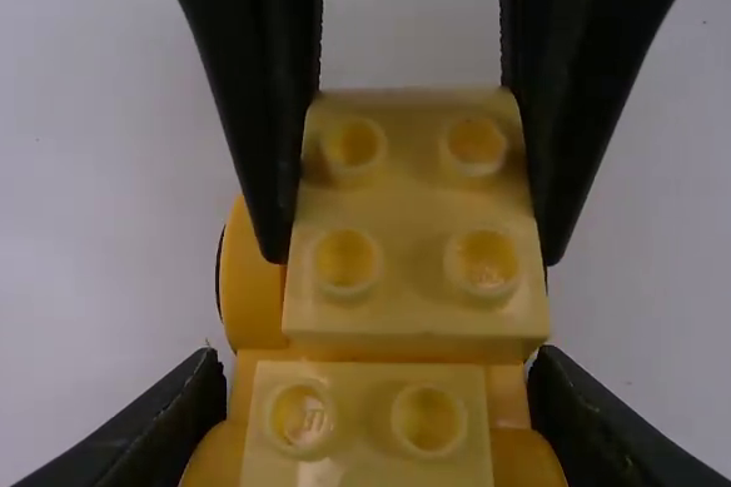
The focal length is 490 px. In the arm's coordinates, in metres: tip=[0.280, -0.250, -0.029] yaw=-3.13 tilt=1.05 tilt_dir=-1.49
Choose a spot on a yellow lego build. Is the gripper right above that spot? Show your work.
Yellow lego build: at (361, 476)
Spot straight below the gripper: (367, 378)
Offset right in the image ~ 0.003 m
Offset up in the image ~ -0.019 m
Image right, in the arm's axes = (cos(yaw), sin(yaw)) = (cos(-3.13), sin(-3.13)) = (-1.000, -0.012)
Image up, in the arm's axes = (-sin(yaw), cos(yaw)) = (0.012, -1.000)
Move = offset right * image right + offset up * image up = 0.003 * (-1.000, -0.012) + (-0.019) * (0.012, -1.000) = (-0.003, 0.019) m
Target = tip + move = (0.280, -0.250) + (-0.003, 0.019) = (0.277, -0.231) m
Length of the move = sqrt((-0.003)**2 + 0.019**2) = 0.019 m
Lined up (within 0.02 m)? 0.019 < 0.02, so yes
